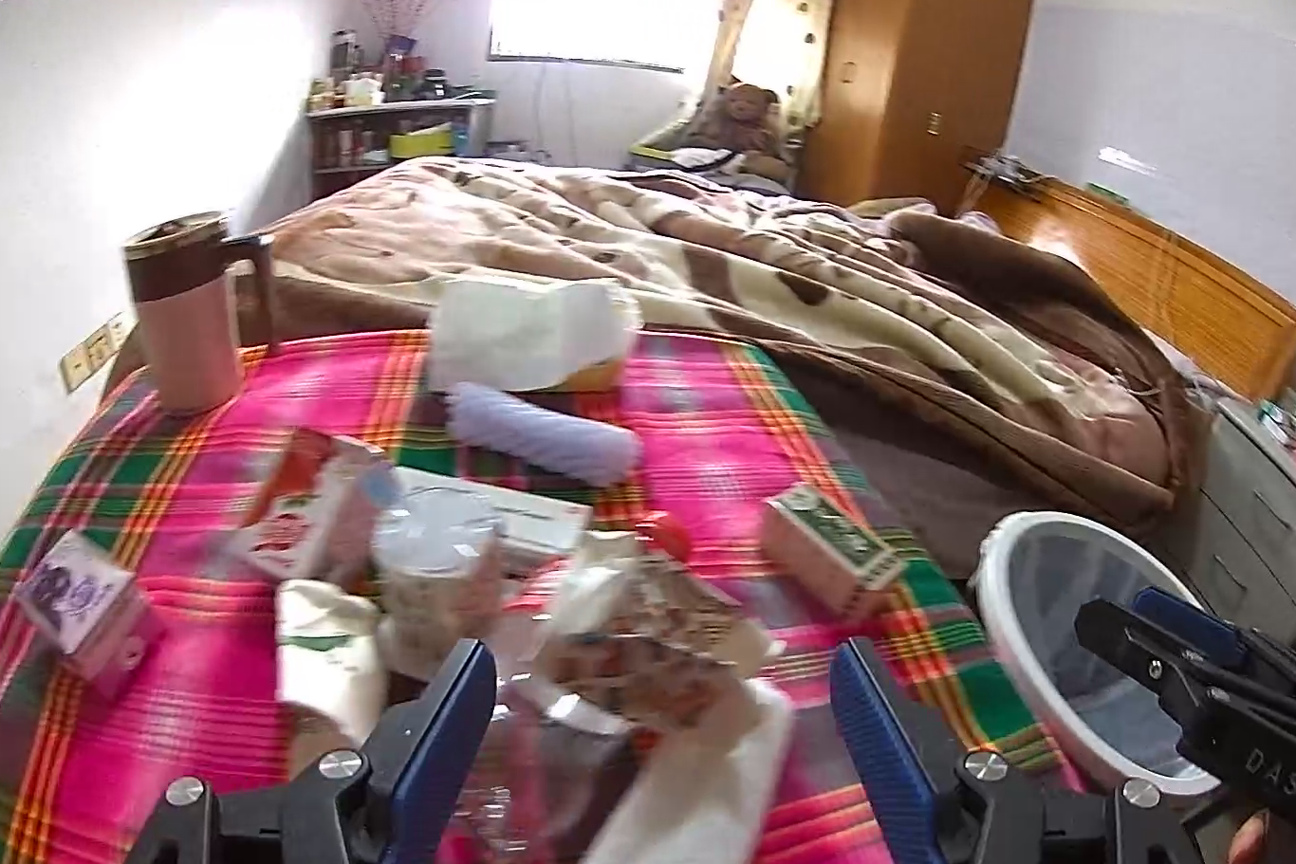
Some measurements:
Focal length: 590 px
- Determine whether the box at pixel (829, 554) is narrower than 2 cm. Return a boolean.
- false
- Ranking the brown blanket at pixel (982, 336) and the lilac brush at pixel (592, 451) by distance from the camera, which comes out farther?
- The brown blanket, I'd say.
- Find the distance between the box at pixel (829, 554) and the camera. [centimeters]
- Around 26.1 cm.
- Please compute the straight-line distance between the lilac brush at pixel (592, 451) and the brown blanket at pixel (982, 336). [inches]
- My estimate is 27.5 in.
